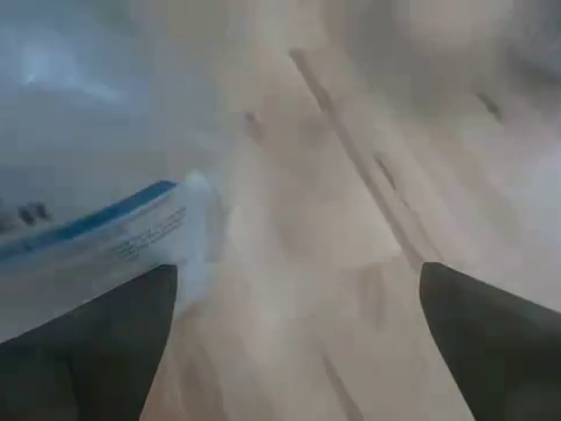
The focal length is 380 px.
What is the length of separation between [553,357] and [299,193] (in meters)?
0.165

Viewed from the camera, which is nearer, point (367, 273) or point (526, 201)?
point (367, 273)

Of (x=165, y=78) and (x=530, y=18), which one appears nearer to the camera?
(x=165, y=78)

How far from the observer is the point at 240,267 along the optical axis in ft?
0.639

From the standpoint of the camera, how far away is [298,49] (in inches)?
11.21

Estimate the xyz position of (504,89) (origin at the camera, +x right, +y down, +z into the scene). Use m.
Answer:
(0.180, -0.098, 0.313)

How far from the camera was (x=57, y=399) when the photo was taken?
53 millimetres

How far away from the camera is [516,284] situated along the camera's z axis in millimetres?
227

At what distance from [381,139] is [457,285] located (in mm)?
180

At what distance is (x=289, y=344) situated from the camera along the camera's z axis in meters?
0.182

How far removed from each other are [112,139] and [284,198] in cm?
10.5

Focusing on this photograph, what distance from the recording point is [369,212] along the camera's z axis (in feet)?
0.748

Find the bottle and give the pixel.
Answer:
(28,235)

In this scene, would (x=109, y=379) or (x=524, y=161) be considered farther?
(x=524, y=161)

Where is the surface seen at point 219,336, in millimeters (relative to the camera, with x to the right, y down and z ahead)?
(-29, 59, 177)

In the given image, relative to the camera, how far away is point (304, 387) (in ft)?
0.573

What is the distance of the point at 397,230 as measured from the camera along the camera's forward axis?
0.742 ft

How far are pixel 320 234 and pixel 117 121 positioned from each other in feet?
0.450
